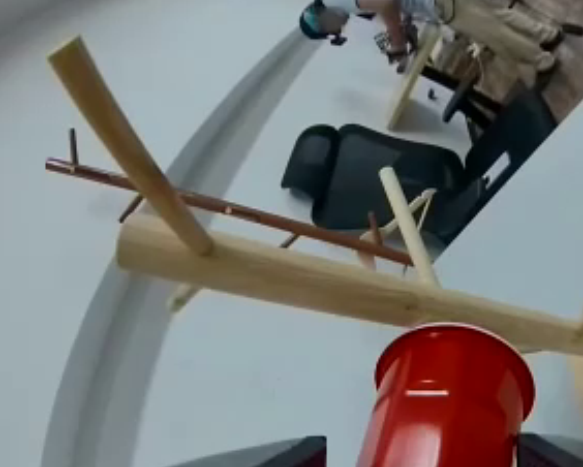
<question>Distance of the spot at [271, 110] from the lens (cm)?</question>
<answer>It's roughly 159.7 cm from the lens.</answer>
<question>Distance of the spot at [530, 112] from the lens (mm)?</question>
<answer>I'd estimate 845 mm.</answer>
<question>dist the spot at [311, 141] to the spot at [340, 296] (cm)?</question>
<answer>I'd say 125.8 cm.</answer>
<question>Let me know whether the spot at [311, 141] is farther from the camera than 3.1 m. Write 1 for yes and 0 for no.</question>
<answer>0</answer>
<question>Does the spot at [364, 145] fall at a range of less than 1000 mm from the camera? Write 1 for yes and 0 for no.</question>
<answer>0</answer>
